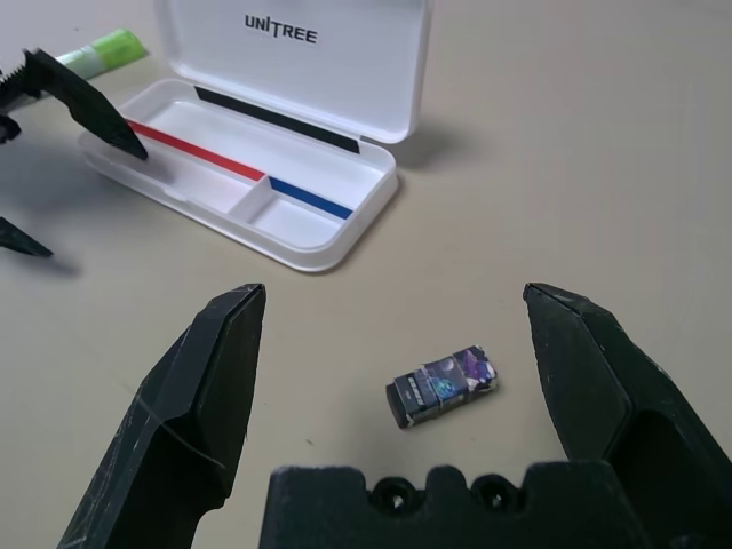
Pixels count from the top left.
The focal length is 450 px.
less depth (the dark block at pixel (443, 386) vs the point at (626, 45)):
The dark block at pixel (443, 386).
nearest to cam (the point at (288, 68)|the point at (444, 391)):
The point at (444, 391).
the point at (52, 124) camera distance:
13.2 inches.
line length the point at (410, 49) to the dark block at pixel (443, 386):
6.3 inches.
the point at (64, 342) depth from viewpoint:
8.6 inches.
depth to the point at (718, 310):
7.7 inches.
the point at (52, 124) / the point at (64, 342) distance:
8.1 inches.
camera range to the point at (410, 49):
8.7 inches.
